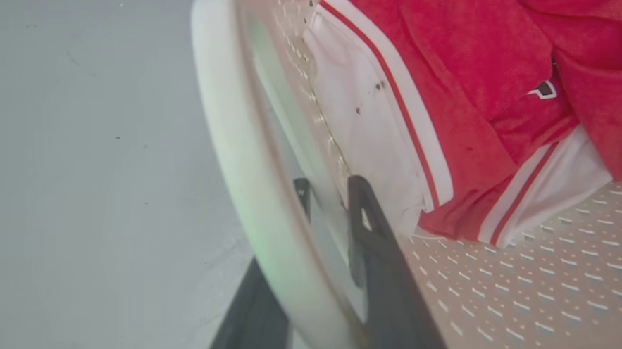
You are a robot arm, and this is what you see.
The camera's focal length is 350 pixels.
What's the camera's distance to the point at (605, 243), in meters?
~0.177 m
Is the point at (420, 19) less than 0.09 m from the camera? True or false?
false
